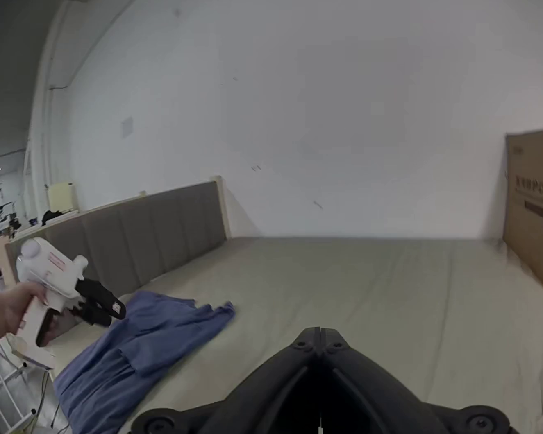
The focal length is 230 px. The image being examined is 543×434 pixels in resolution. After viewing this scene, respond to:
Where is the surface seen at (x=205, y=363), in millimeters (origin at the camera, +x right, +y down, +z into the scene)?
(-154, 305, 427)

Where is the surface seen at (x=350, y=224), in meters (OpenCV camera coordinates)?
(0.378, 0.033, 1.078)

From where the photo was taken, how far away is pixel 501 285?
0.416 meters

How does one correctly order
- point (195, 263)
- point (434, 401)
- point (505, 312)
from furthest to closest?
point (195, 263) → point (505, 312) → point (434, 401)

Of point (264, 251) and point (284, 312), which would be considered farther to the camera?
point (264, 251)

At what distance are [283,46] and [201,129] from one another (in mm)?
690

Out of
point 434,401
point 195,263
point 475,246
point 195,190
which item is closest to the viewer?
point 434,401

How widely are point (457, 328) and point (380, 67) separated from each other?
3.452 ft

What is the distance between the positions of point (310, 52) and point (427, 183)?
33.34 inches

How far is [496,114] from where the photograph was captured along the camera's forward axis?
61.5 cm

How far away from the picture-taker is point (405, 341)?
0.372 m

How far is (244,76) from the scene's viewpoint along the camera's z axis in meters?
1.167

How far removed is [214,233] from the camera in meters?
1.318

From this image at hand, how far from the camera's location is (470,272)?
0.535 m

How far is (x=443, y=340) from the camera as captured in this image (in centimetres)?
33.5

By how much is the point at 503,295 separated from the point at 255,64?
146.8 centimetres

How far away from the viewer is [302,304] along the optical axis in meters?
0.594

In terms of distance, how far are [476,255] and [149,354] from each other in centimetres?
107.0

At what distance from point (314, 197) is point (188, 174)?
0.885 meters

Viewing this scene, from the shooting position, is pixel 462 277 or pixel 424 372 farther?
pixel 462 277

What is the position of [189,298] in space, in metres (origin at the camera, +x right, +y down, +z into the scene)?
(-0.281, 0.264, 0.727)

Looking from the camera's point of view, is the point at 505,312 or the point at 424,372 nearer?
the point at 424,372

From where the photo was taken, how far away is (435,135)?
0.791 metres
